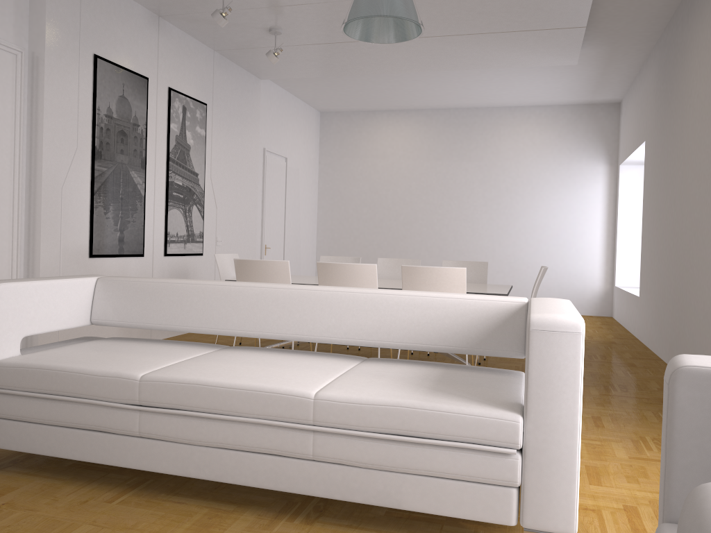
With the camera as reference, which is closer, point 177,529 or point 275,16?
point 177,529

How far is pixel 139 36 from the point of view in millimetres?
5958

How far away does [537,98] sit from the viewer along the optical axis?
32.6 ft

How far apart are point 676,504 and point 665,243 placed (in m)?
5.52

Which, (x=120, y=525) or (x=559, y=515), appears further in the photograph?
(x=120, y=525)

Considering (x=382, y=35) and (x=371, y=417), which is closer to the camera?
(x=371, y=417)

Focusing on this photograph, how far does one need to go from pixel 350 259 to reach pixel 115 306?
3736 millimetres

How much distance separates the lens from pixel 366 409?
2.22 m

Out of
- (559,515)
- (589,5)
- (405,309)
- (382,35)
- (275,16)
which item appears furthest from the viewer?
(275,16)

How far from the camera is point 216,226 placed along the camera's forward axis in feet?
24.7

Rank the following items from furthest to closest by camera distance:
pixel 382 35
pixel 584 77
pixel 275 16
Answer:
pixel 584 77 → pixel 275 16 → pixel 382 35

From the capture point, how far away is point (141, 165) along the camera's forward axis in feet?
19.8

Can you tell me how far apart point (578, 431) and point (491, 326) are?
745mm

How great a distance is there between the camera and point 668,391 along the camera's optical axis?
1.34 meters

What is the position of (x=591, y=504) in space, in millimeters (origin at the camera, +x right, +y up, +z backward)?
(999, -1062, -2608)

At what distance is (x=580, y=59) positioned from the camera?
781cm

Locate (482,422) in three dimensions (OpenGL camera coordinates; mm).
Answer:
(434, -578, -2109)

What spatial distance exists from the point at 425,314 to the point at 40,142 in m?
3.65

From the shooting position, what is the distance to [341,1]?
5.74m

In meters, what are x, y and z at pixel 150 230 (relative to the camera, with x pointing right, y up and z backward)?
(-2.08, 0.24, -6.24)

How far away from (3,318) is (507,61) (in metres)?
6.33

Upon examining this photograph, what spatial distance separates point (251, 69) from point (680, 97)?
5.09m

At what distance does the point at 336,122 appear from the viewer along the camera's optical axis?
449 inches
